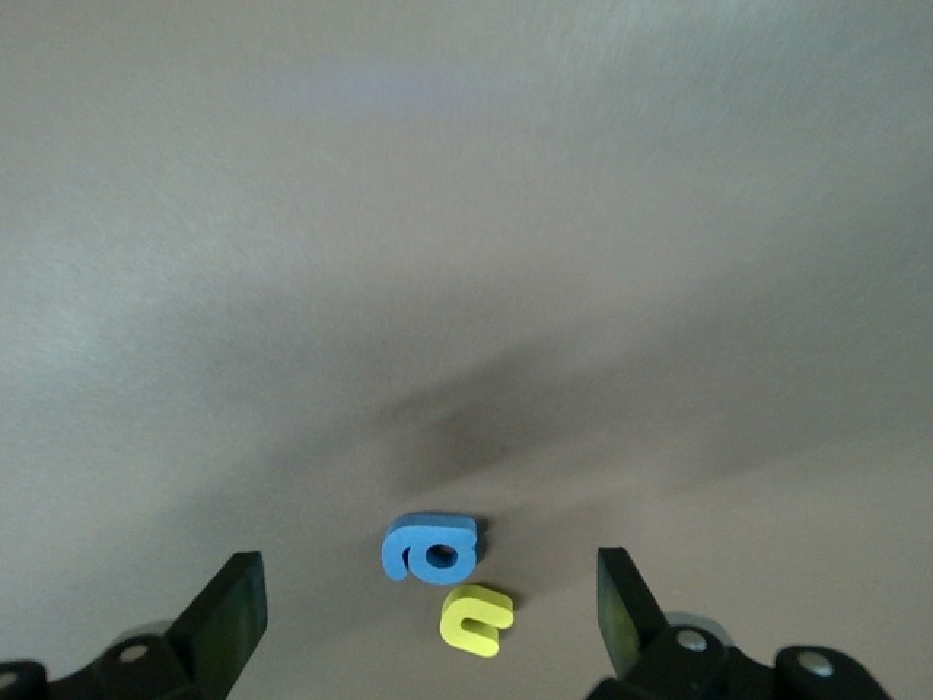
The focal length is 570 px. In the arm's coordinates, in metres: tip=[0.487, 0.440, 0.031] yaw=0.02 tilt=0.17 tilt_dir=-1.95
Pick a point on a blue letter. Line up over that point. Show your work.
Blue letter: at (432, 547)
Where the gripper would land: (444, 497)
Error right in the picture ≈ -0.005 m
Error up in the picture ≈ -0.018 m
Picture right, in the arm's axes = (cos(yaw), sin(yaw)) = (cos(0.02), sin(0.02)) = (1.000, 0.020)
Picture up, in the arm's axes = (-sin(yaw), cos(yaw)) = (-0.020, 1.000)
Move = error right × picture right + error up × picture up = -0.005 × (1.000, 0.020) + (-0.018) × (-0.020, 1.000) = (-0.005, -0.018) m
Goal = tip + move = (0.487, 0.440) + (-0.005, -0.018) = (0.482, 0.422) m
Distance to move = √((-0.005)² + (-0.018)²) = 0.019 m
Already lined up (within 0.02 m)? 0.019 < 0.02, so yes
